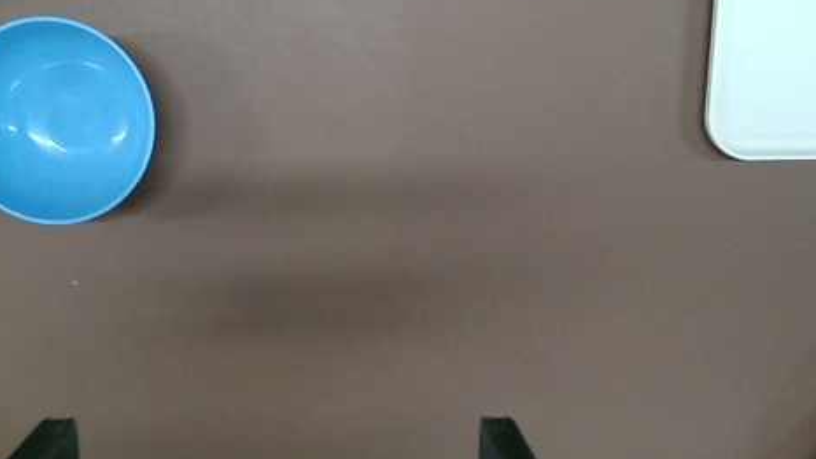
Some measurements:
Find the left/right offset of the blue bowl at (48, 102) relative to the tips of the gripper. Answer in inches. Left: 7.2 in.
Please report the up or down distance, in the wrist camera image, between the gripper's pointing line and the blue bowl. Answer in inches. Up: 3.4 in.
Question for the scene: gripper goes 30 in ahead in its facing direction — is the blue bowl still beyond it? No.
